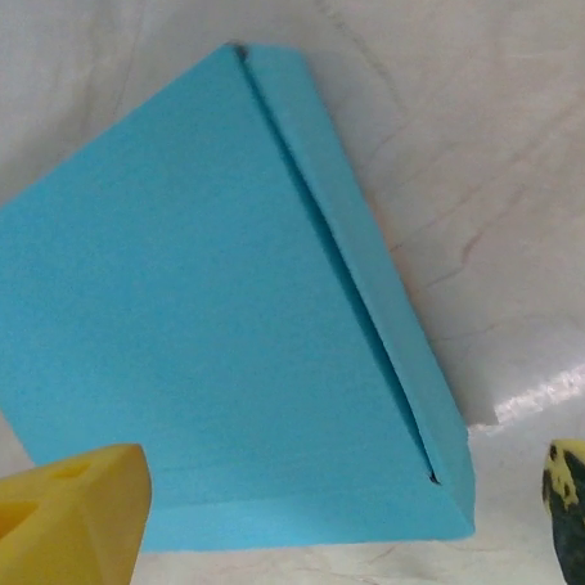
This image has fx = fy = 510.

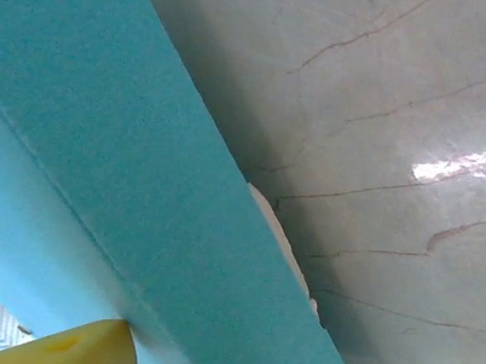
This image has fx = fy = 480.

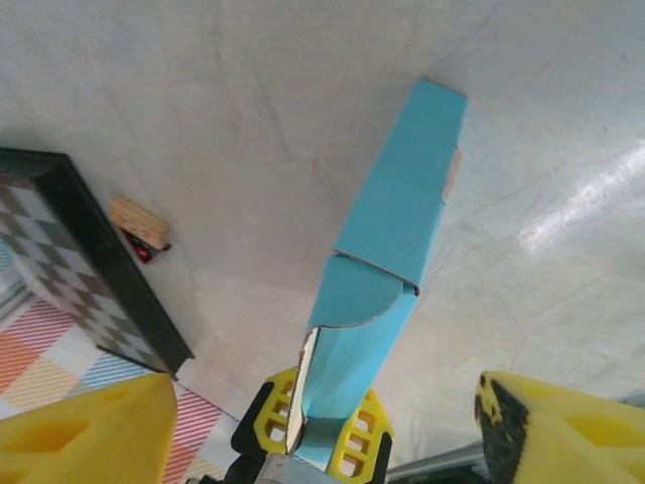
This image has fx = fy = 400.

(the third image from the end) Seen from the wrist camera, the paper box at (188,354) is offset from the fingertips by 5.0 cm to the left.
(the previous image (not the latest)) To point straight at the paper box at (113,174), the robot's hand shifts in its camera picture up.
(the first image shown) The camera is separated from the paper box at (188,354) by 16.5 cm.
